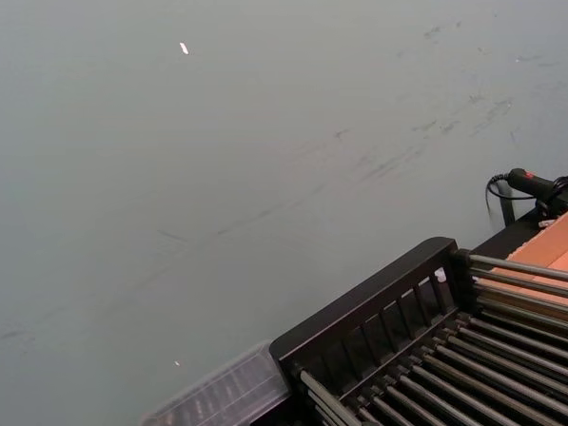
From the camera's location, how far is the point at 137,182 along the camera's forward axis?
1.273 feet

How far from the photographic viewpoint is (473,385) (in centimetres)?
32.1

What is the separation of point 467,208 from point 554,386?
0.317 meters

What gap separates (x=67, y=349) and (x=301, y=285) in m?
0.270

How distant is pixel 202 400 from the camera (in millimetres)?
420

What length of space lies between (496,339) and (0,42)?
53.0 centimetres

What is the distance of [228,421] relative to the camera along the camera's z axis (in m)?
0.370

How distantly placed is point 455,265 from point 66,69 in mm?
434

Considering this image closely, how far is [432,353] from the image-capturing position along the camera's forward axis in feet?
1.247

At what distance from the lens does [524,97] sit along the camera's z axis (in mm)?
572

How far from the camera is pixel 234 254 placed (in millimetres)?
439

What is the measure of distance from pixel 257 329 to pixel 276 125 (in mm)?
247

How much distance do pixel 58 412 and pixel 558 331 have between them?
1.644 feet

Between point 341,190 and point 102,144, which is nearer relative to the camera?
point 102,144

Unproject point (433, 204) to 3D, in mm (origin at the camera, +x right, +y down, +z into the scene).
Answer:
(212, -11, 537)

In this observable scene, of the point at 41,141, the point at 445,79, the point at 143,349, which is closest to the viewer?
the point at 41,141

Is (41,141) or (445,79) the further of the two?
(445,79)

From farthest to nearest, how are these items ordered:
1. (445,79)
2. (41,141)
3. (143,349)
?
(445,79) → (143,349) → (41,141)

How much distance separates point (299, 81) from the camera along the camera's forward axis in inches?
16.89

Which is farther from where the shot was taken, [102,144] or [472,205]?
[472,205]

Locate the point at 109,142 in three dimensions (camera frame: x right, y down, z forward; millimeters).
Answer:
(-172, -70, 372)

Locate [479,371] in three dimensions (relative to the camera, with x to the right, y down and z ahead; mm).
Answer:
(173, 140, 331)

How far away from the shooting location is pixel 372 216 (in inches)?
19.72
